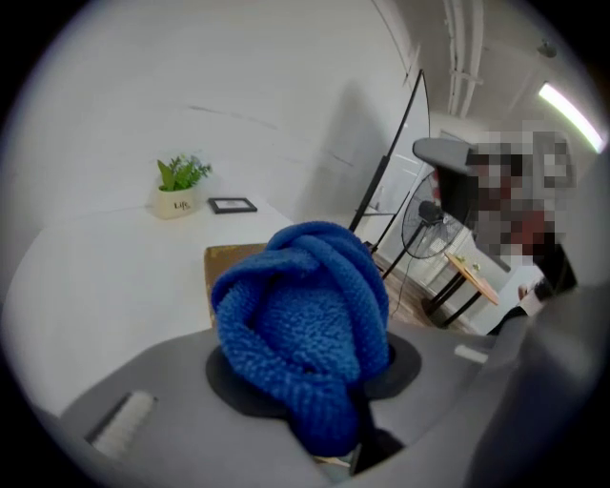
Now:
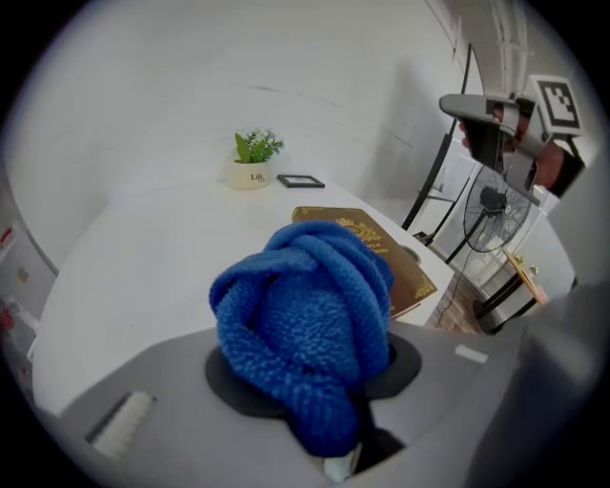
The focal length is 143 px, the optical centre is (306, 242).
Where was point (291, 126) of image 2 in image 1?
[222, 147]
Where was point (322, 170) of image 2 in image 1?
[255, 192]
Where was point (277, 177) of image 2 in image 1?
[208, 201]
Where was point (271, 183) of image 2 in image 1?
[199, 209]
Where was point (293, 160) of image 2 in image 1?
[224, 182]
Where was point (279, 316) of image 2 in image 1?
on the gripper
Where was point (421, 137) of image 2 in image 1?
[362, 157]
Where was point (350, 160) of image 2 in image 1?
[287, 181]
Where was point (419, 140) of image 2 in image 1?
[360, 160]
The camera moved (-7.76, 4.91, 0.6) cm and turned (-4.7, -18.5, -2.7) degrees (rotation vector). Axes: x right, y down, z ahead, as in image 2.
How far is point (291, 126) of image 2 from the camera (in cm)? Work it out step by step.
Match in image 1: (222, 147)
Lens distortion: too large to triangulate
Depth ≈ 42.5 cm
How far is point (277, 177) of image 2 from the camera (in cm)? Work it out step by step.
Match in image 1: (208, 201)
Lens distortion: too large to triangulate
Depth ≈ 52.1 cm
